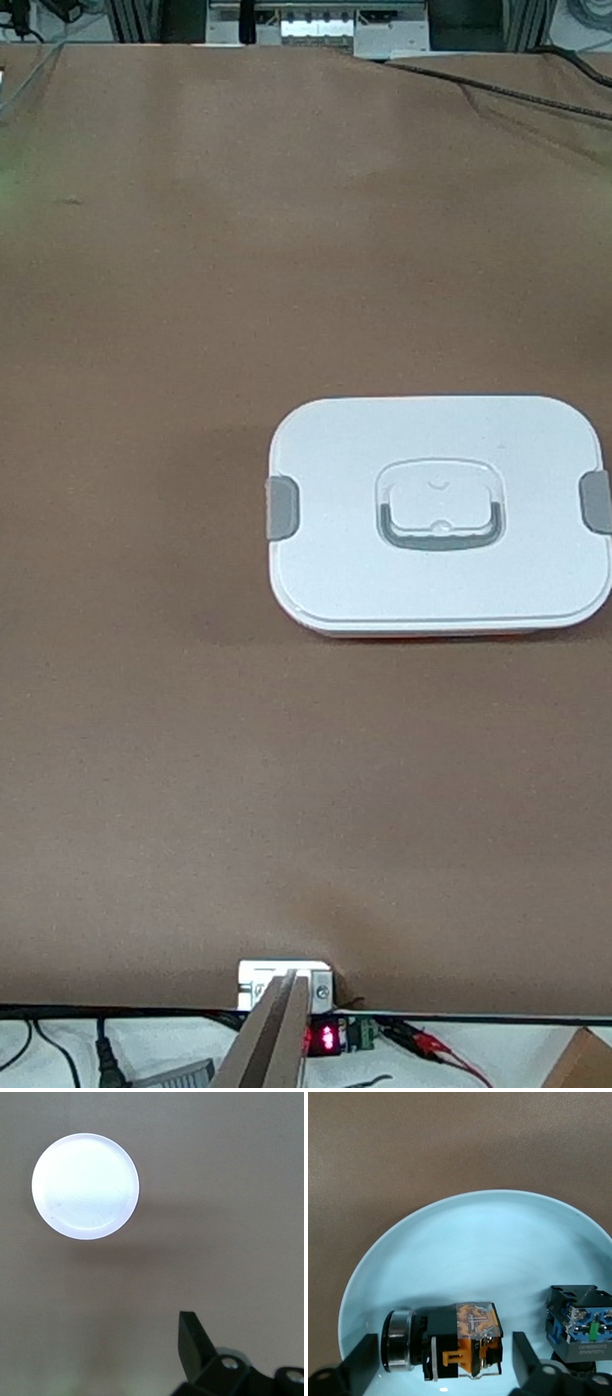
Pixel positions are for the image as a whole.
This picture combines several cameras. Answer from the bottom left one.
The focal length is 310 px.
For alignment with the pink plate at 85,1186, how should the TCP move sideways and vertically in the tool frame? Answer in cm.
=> left by 3.2 cm / up by 5.2 cm
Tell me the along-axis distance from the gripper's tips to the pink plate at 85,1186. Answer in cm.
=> 38.8 cm
